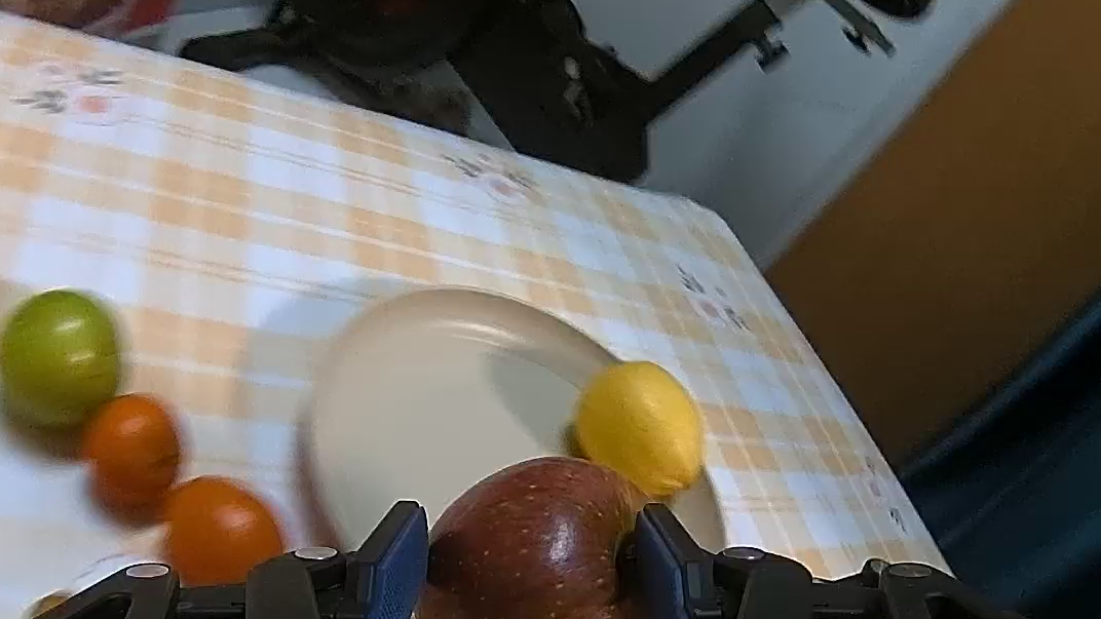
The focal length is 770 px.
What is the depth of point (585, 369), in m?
0.38
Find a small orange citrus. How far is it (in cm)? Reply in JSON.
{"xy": [133, 448], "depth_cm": 21.1}
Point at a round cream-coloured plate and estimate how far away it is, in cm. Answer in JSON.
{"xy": [430, 404], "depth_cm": 32.4}
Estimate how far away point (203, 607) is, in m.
0.09
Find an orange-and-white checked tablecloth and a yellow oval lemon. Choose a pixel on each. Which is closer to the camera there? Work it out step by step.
Orange-and-white checked tablecloth: pixel (30, 179), depth ≈ 28.8 cm
Yellow oval lemon: pixel (638, 427), depth ≈ 32.6 cm
Depths: 28.8 < 32.6
Closer: orange-and-white checked tablecloth
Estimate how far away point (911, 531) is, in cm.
48.4
